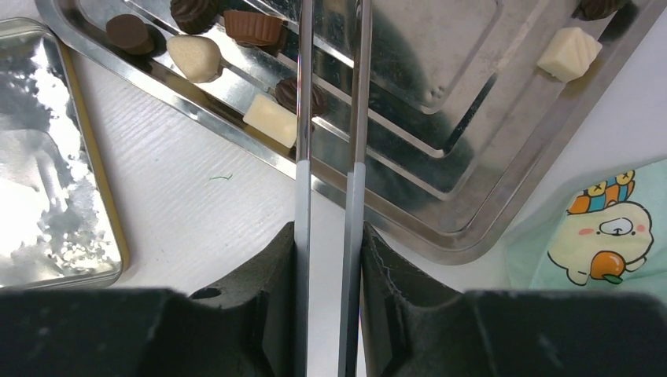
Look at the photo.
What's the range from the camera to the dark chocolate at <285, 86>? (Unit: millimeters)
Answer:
It's 217 mm away.
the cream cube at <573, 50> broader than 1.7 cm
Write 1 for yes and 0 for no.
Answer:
1
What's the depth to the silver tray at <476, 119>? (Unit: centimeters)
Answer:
The depth is 23.6 cm.
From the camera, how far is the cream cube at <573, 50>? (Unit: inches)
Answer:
Roughly 8.5 in from the viewpoint.
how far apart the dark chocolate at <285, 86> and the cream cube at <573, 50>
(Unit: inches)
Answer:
I get 7.3 in.
